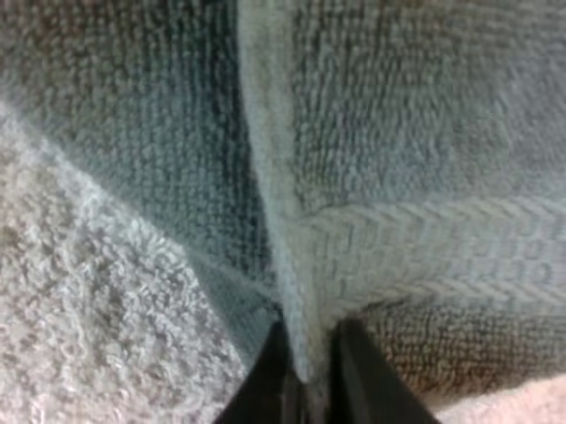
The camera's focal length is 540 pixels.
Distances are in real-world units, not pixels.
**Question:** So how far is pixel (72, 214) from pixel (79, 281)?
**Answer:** 0.014 m.

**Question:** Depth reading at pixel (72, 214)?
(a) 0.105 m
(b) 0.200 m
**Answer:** a

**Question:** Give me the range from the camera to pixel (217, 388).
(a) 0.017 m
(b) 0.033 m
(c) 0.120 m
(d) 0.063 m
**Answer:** c

